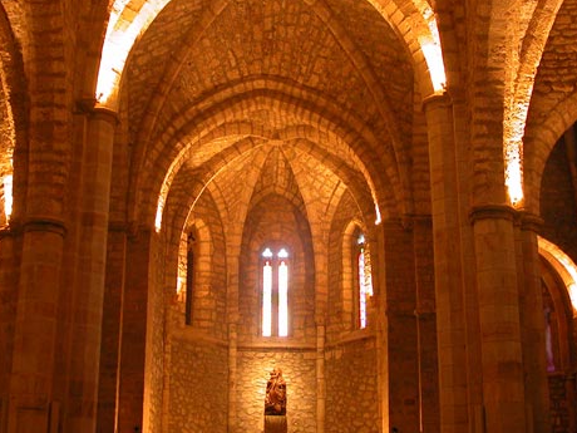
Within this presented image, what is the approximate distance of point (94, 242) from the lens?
12.3 meters

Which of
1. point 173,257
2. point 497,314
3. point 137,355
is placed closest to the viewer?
point 497,314

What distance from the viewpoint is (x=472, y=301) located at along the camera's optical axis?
11606mm

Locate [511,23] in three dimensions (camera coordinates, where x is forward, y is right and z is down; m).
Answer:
(12.01, 2.86, -2.48)

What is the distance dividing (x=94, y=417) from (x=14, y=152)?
3.60 m

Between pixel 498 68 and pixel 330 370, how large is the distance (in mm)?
13604

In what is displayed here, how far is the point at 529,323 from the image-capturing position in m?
11.8

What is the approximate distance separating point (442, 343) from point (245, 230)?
14.1 m

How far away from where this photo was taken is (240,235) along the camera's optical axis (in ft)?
83.9

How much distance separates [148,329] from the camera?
18574mm

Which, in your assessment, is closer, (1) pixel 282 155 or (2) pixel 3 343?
(2) pixel 3 343

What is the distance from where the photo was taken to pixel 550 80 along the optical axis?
14.4 meters

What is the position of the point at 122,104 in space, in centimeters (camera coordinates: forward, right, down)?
(1719, -308, -207)

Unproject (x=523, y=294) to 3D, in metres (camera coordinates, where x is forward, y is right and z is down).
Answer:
(12.01, 2.98, 0.98)

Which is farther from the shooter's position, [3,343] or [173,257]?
[173,257]

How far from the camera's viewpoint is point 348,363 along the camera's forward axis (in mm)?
23779

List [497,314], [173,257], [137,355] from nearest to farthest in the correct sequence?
[497,314] → [137,355] → [173,257]

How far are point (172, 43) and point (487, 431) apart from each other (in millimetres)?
10083

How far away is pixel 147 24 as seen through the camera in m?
13.9

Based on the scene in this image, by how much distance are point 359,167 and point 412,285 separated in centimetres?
317

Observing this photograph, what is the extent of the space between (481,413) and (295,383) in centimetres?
1382

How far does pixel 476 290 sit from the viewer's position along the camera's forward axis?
11.6 m

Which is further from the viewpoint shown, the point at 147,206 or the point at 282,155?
the point at 282,155
